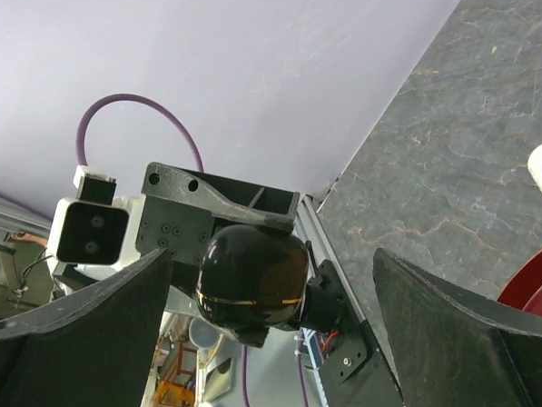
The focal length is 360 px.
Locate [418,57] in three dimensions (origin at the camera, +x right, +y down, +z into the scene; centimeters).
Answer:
(26.2, -25.8, 62.0)

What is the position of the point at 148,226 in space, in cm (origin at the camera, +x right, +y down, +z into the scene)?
(-8.2, 1.6, 23.8)

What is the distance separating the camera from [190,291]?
210 mm

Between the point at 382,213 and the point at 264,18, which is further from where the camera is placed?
the point at 264,18

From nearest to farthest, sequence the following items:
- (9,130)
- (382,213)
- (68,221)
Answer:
1. (68,221)
2. (382,213)
3. (9,130)

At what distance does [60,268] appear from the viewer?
432mm

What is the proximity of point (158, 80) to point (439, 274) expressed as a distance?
551mm

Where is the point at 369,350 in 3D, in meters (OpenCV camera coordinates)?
(0.127, 0.189, 0.451)

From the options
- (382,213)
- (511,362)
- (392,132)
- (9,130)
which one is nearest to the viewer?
(511,362)

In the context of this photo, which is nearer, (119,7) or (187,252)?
(187,252)

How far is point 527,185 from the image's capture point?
35.3 cm

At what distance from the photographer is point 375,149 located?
62.3cm

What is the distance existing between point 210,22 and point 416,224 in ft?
1.537

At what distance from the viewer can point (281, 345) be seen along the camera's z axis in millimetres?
651

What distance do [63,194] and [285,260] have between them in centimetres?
71.9

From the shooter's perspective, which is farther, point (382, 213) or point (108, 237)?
point (382, 213)

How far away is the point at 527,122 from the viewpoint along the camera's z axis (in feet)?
1.247

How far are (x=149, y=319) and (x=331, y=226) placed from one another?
0.556 meters

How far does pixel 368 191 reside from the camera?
595 mm

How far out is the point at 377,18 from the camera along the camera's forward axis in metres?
0.634

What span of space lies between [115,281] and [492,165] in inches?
16.70

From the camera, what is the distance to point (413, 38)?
0.659 m

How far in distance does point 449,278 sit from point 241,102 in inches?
18.63
